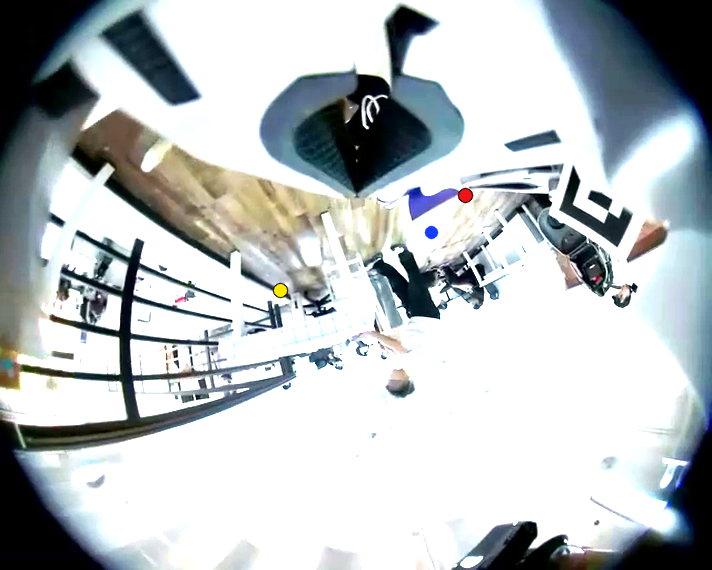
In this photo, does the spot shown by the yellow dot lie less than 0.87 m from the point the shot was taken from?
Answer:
Nope.
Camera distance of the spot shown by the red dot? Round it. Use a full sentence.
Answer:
The depth of the spot shown by the red dot is 1.3 m.
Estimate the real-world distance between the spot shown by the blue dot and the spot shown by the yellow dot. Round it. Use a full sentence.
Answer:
The 3D distance between the spot shown by the blue dot and the spot shown by the yellow dot comes to 1.9 m.
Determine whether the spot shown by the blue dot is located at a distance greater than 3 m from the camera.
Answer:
Nope.
